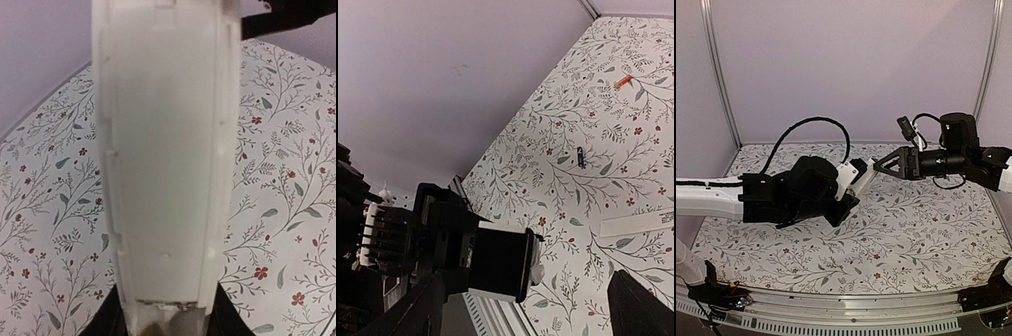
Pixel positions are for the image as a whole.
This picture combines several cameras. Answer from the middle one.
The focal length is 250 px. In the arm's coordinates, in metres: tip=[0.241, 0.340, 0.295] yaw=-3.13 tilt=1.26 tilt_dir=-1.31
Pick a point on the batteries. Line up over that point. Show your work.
Batteries: at (580, 157)
Where the gripper would land: (525, 287)
Offset right in the image ≈ -0.065 m (as if seen from straight overhead; perspective puts the point's pixel right of the landing spot)
Offset up in the image ≈ 0.303 m
Image right, in the arm's axes = (cos(yaw), sin(yaw)) = (cos(-3.13), sin(-3.13)) = (-1.000, -0.012)
Image up, in the arm's axes = (-sin(yaw), cos(yaw)) = (0.012, -1.000)
Move = offset right × image right + offset up × image up = -0.065 × (-1.000, -0.012) + 0.303 × (0.012, -1.000) = (0.069, -0.302) m
Target = tip + move = (0.241, 0.340) + (0.069, -0.302) = (0.310, 0.038) m
Length of the move = √(0.069² + (-0.302)²) = 0.310 m
Lined up to begin with (within 0.02 m)? 0.310 ≥ 0.02, so no
